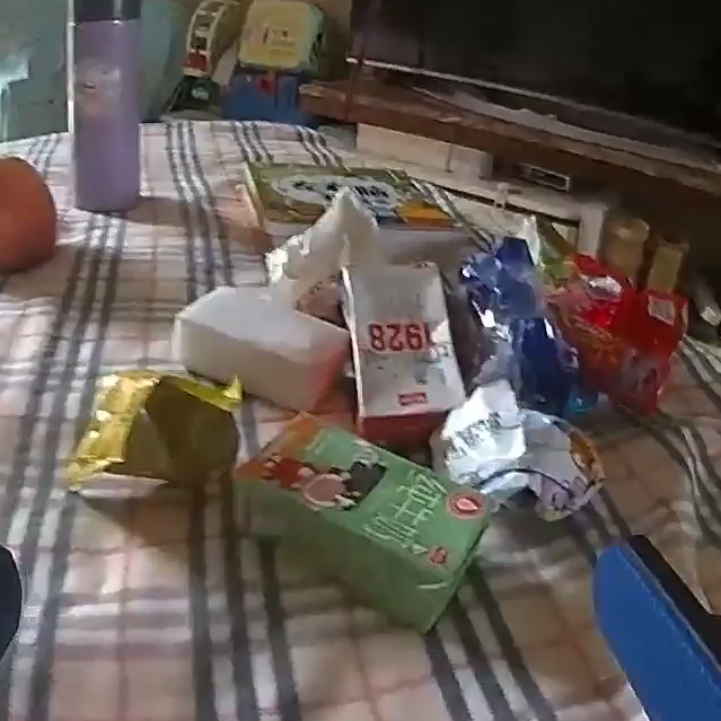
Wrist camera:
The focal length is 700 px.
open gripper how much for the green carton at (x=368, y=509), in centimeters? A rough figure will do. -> 5 centimeters.
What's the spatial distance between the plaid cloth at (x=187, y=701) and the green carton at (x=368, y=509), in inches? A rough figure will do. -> 4 inches.
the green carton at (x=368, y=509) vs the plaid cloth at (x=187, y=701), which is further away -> The green carton.
